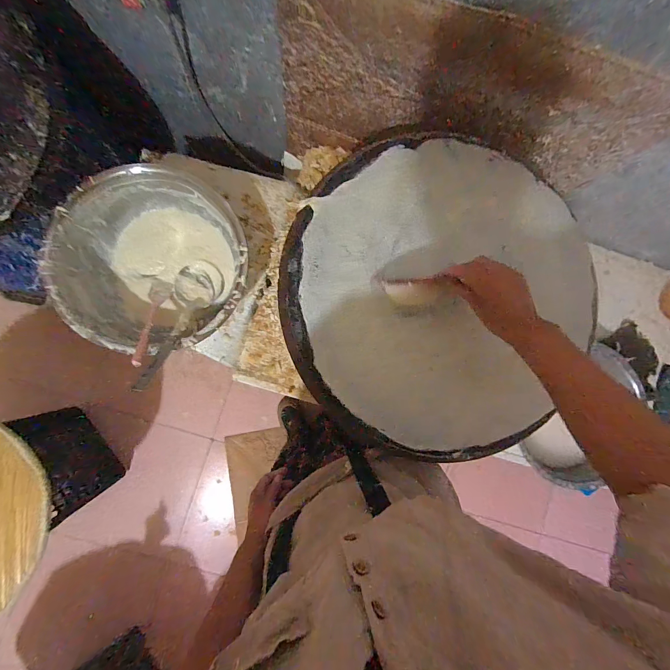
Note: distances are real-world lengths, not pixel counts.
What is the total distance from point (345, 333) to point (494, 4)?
489mm

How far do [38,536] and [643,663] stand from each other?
3.641ft

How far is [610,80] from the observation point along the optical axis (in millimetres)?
485

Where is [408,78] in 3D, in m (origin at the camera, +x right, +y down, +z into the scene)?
(0.129, -0.450, 0.564)

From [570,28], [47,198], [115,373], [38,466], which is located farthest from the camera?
[115,373]

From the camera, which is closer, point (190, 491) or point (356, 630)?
point (356, 630)

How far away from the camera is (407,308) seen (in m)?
0.510

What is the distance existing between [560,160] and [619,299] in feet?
1.614

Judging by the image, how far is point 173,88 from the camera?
0.826 metres

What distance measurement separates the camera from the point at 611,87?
49.5 cm

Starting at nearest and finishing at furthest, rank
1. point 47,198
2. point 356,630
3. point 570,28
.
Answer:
point 356,630 < point 570,28 < point 47,198

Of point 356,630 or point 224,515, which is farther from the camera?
point 224,515

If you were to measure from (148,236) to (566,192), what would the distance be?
97.8cm

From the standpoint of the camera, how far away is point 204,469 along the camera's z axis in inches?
51.21

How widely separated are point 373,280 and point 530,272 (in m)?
0.276

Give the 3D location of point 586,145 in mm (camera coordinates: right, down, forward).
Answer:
(473, -356, 608)

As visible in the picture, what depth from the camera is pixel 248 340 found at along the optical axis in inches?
31.13

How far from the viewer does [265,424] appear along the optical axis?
1.306 m

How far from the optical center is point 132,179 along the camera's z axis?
686mm

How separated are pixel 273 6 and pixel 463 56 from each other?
0.322 meters

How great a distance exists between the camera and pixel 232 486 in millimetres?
1294

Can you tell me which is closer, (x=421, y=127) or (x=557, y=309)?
(x=557, y=309)

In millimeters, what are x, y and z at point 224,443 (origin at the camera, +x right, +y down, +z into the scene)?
(-450, 441, 1286)
